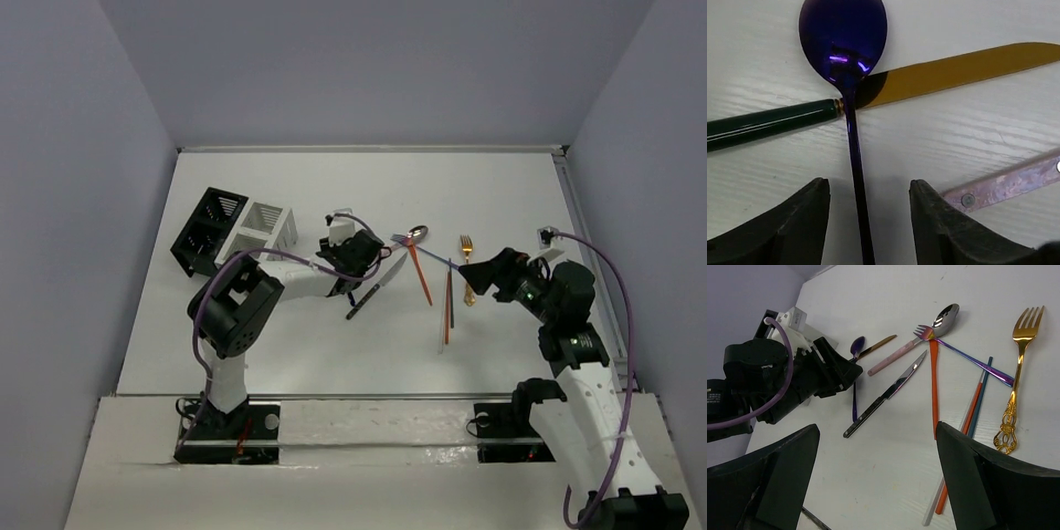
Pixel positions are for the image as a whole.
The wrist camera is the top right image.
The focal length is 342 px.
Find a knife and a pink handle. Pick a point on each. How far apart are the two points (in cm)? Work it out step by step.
Knife: at (940, 79), depth: about 15.7 cm
Pink handle: at (1053, 169), depth: about 15.8 cm
Offset in the image plane: about 6.8 cm
Depth offset = 15.8 - 15.7 = 0.1 cm
Straight-line distance = sqrt(offset in the image plane^2 + depth offset^2) = sqrt(6.8^2 + 0.1^2) = 6.8 cm
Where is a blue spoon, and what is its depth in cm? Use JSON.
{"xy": [843, 27], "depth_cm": 14.6}
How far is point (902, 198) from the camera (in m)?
0.159
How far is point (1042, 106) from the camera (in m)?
0.159
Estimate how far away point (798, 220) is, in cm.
10.1
